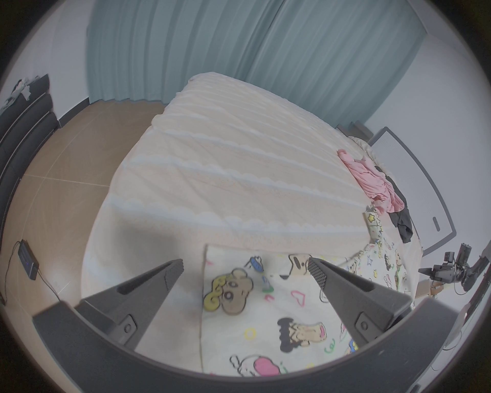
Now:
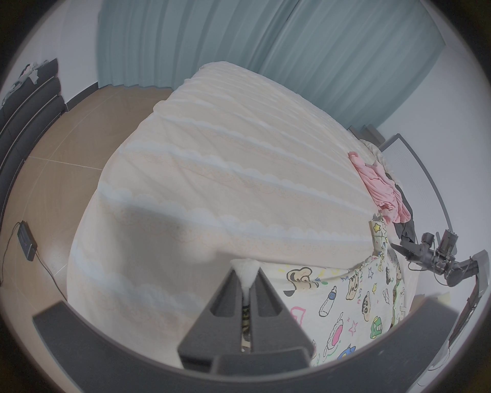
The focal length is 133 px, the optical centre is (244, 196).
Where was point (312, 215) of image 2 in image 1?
[307, 210]
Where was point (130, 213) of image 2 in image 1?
[143, 220]
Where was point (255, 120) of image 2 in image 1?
[247, 128]
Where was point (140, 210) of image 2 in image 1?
[152, 217]
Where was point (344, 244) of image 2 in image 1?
[340, 235]
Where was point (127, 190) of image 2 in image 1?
[138, 200]
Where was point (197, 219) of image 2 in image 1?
[205, 221]
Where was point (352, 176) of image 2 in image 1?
[343, 172]
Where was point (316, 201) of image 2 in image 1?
[310, 198]
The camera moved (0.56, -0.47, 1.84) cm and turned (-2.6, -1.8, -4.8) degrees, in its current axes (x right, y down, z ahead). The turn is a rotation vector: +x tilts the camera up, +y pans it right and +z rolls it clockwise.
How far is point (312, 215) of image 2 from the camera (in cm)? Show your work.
Same point in image 1: (307, 210)
Lens distortion: too large to triangulate
Depth by eye ≈ 18.5 cm
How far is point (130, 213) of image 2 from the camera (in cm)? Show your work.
Same point in image 1: (143, 220)
Lens distortion: too large to triangulate
Depth by eye ≈ 9.9 cm
